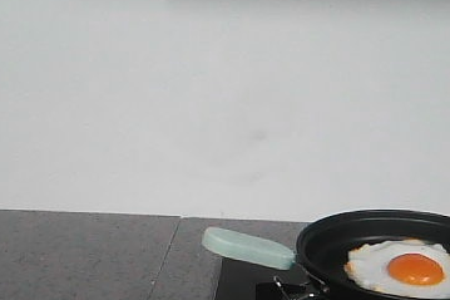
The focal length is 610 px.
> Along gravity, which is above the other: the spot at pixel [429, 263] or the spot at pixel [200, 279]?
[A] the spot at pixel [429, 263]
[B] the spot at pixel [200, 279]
[A] the spot at pixel [429, 263]
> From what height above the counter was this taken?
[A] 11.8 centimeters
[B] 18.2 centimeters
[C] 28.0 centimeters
[C] 28.0 centimeters
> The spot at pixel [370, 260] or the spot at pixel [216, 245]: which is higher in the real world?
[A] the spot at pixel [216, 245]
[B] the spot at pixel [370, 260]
[A] the spot at pixel [216, 245]
